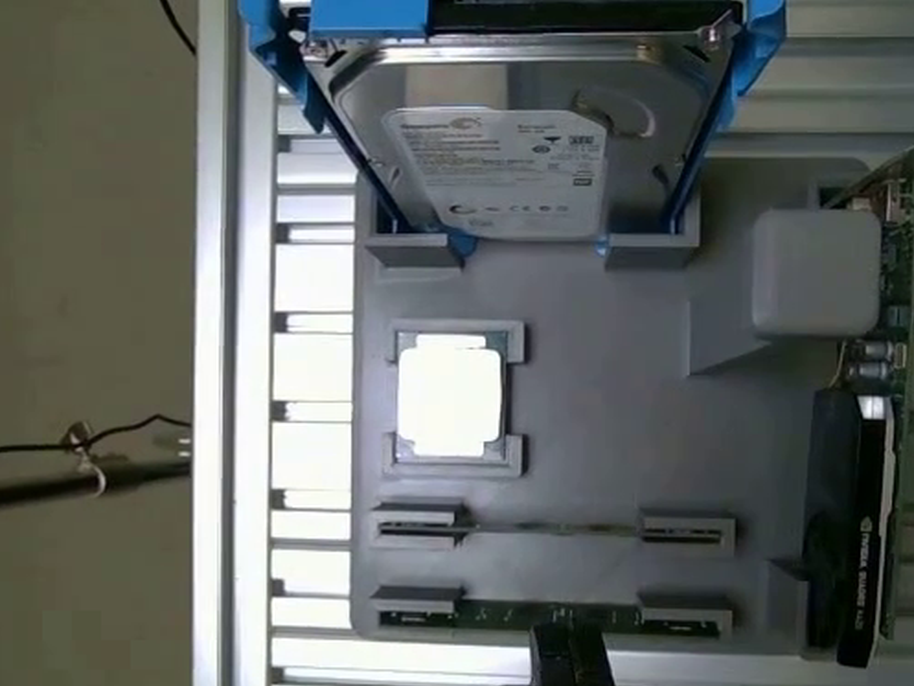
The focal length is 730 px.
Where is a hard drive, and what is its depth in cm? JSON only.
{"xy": [514, 168], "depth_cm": 22.4}
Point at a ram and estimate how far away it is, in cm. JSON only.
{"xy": [495, 617], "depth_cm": 29.6}
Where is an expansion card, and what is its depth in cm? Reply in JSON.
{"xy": [850, 526], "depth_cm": 23.1}
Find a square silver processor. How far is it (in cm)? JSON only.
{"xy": [453, 398], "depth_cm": 29.6}
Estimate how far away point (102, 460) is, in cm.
52.1
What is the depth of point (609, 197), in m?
0.25
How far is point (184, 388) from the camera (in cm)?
113.0
